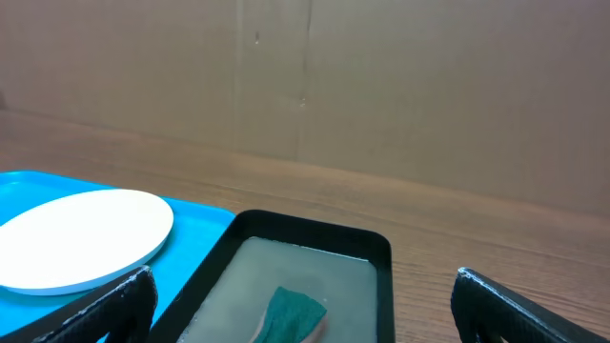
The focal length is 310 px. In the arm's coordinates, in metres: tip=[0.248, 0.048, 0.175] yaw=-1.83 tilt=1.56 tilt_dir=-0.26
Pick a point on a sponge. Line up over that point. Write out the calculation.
Sponge: pixel (290, 314)
Where the gripper would land: below the image
Gap right in the image ≈ 0.002 m
Gap up in the image ≈ 0.135 m
Image right, in the arm's axes = (cos(yaw), sin(yaw)) = (cos(-1.83), sin(-1.83)) = (-0.256, -0.967)
Image up, in the arm's axes = (-sin(yaw), cos(yaw)) = (0.967, -0.256)
Move = gap right × image right + gap up × image up = 0.002 × (-0.256, -0.967) + 0.135 × (0.967, -0.256) = (0.130, -0.036) m
Target = tip + move = (0.248, 0.048) + (0.130, -0.036) = (0.378, 0.012) m
Distance to move = √(0.130² + (-0.036)²) = 0.135 m
Lined up to begin with (within 0.02 m)? 0.135 ≥ 0.02, so no
